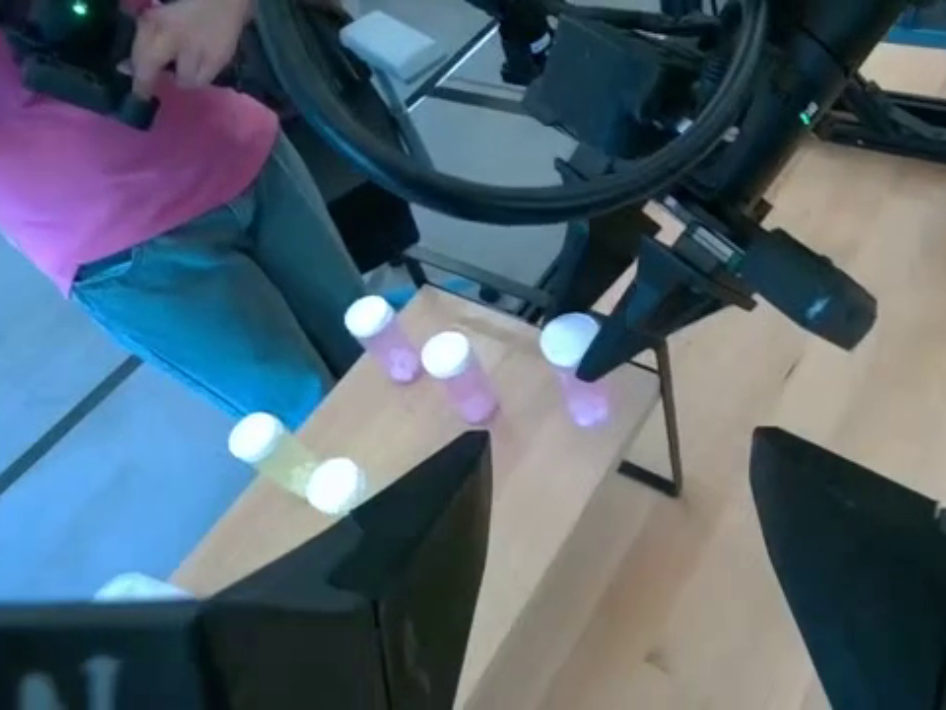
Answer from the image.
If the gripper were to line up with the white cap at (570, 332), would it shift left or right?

left

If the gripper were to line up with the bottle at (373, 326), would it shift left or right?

left

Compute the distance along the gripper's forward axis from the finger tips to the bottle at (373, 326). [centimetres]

25.6 cm

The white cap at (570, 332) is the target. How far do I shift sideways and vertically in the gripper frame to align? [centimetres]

1.1 cm left; 3.8 cm down

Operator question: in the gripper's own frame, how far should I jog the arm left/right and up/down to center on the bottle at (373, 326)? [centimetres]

12.5 cm left; 6.3 cm down

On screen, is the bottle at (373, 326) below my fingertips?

no

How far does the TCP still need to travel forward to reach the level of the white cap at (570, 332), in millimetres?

173 mm

